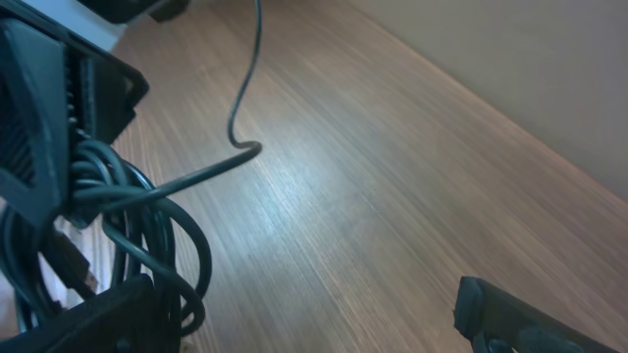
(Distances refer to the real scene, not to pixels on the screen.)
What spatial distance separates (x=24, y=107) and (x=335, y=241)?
1.028 ft

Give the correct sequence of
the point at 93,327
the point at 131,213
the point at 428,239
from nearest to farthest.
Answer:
the point at 93,327 → the point at 131,213 → the point at 428,239

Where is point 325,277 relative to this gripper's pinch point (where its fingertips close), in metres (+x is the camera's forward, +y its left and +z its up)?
(0.260, -0.016, -0.079)

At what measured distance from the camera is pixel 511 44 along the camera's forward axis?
45.2 centimetres

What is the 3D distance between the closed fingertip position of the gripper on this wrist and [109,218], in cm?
7.6

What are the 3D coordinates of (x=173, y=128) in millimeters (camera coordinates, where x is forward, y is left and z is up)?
(503, 218, 74)

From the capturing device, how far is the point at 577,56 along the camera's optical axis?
1.287ft

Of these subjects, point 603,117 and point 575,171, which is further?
point 575,171

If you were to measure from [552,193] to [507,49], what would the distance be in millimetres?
216

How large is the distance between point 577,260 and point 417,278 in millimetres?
183

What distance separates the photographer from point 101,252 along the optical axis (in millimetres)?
382

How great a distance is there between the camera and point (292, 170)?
44.5 centimetres

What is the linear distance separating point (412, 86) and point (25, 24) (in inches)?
20.11

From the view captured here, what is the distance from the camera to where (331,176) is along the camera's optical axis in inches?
17.14

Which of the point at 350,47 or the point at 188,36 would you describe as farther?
the point at 188,36

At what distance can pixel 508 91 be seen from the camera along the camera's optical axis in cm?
48.4

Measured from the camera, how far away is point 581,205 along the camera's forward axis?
394mm

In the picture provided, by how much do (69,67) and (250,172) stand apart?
1.019 feet

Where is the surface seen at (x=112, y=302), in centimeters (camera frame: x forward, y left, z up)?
(7.5, 4.7, -3.0)

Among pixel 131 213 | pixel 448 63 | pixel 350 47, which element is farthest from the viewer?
pixel 350 47

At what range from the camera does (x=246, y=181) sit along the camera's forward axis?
436 millimetres

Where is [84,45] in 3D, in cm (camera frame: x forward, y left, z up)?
(15.7, 11.3, 6.5)

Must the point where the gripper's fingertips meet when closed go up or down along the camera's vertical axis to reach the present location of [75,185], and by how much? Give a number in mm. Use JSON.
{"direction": "up", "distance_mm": 31}

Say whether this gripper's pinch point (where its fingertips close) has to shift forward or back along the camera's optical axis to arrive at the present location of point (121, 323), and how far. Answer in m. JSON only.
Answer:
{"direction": "back", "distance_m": 0.017}

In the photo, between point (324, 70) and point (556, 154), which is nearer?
point (556, 154)

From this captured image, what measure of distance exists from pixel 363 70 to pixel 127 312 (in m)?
0.558

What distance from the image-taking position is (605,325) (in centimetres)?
31.5
